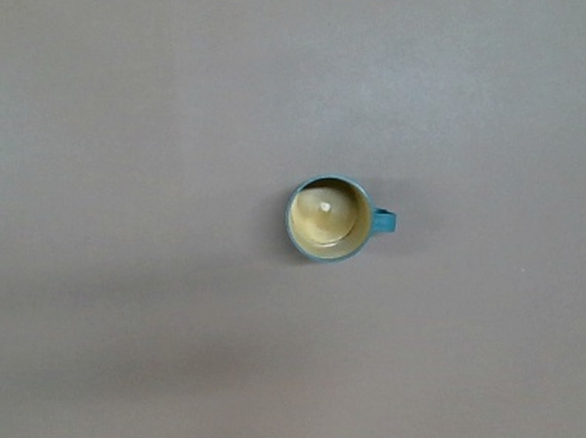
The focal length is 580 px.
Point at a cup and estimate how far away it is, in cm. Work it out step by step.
Location: (332, 216)
Edges: (291, 240), (366, 195)
Span in pixels = sqrt((366 - 291)**2 + (240 - 195)**2) = 87 px
True span ~ 9.2 cm
Distance from the camera = focal length * true span / span in pixels = 580 * 9.2 / 87 = 61.3 cm
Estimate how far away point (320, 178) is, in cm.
60.1
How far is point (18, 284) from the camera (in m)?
0.657
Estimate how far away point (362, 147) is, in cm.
61.5
